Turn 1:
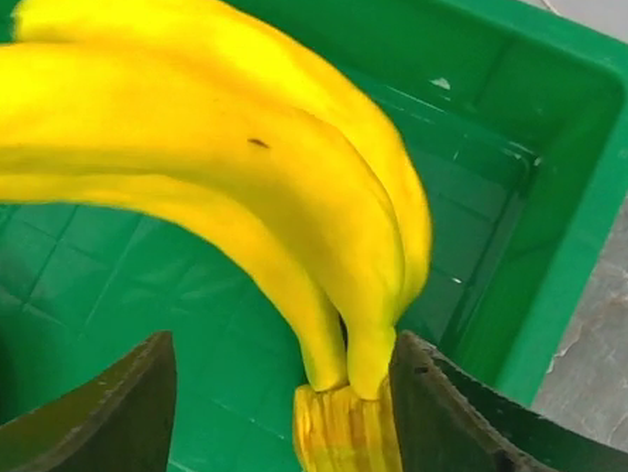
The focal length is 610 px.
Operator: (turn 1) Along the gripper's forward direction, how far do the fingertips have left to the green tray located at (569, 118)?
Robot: Approx. 9.2 cm.
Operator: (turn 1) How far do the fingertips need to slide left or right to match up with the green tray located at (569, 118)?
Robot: 9.8 cm to the right.
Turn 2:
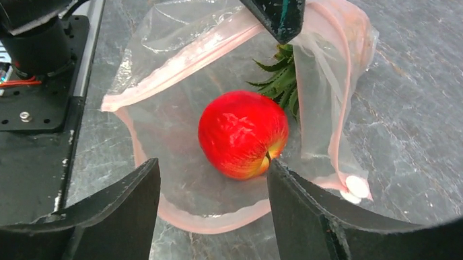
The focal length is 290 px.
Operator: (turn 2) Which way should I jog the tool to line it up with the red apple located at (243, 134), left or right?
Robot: Right.
